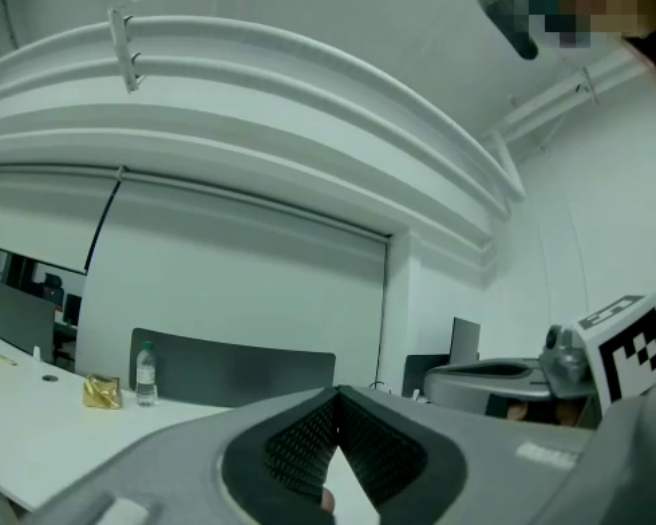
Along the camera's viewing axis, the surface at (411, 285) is 115.5 cm out.
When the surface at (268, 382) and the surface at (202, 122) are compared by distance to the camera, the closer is the surface at (268, 382).
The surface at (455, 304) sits 136.1 cm from the camera.
